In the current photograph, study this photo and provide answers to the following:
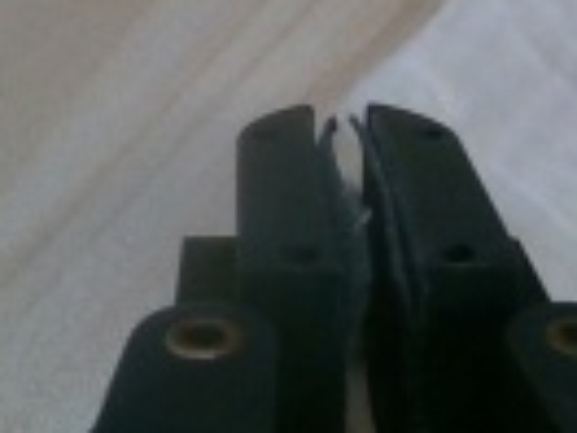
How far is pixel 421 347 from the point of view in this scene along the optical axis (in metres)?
0.079

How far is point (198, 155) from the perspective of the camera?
4.81 inches

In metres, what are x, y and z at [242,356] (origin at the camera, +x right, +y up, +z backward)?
(-0.003, -0.010, -0.071)

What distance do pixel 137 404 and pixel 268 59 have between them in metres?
0.073

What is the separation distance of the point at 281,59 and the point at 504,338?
0.218 ft

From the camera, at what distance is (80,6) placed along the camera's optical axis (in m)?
0.128

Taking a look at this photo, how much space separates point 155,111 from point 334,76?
25 mm

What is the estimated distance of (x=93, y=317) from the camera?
11.2cm

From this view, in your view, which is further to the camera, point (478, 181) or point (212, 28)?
point (212, 28)

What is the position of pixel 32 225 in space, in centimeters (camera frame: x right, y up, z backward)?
(-3.1, -0.1, -11.5)

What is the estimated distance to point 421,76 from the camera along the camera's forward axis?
0.132 meters

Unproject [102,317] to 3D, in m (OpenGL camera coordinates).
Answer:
(-0.022, -0.012, -0.112)

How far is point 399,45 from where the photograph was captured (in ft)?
0.438

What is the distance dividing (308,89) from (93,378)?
4.7 cm

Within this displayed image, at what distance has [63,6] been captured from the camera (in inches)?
5.03

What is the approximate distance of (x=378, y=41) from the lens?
0.437ft

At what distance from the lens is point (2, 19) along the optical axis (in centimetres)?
12.6

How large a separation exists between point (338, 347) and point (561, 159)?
0.208 feet
